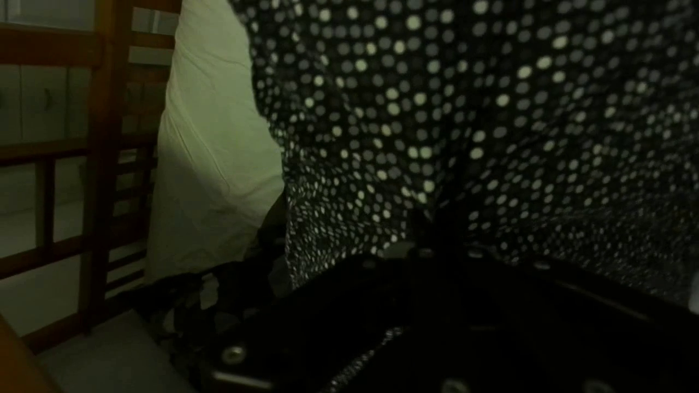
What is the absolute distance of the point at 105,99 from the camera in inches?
38.56

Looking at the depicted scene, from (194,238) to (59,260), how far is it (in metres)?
0.34

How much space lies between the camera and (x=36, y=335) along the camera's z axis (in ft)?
3.48

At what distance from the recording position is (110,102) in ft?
3.26

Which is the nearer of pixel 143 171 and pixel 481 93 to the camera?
pixel 481 93

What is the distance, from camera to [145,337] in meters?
1.21

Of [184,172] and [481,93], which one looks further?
[184,172]

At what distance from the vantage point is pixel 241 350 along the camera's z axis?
87 millimetres

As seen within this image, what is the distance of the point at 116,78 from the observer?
0.98 m

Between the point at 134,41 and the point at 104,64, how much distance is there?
8.8 centimetres

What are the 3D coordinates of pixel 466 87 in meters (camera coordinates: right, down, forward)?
(0.032, -0.032, 0.114)

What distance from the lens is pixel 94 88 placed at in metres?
0.98

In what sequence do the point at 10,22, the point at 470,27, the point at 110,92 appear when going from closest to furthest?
the point at 470,27 → the point at 110,92 → the point at 10,22

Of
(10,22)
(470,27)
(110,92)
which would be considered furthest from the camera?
(10,22)

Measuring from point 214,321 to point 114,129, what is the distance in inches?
22.17

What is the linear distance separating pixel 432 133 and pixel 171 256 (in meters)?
1.21

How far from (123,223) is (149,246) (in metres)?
0.11

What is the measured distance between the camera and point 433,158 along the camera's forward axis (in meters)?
0.12

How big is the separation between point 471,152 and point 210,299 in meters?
1.08

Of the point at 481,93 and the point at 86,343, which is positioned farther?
the point at 86,343

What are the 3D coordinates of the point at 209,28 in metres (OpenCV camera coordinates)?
(-0.334, -0.400, 0.943)

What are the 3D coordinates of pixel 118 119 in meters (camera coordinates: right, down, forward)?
(-0.598, -0.202, 1.027)

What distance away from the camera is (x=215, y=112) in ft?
3.20
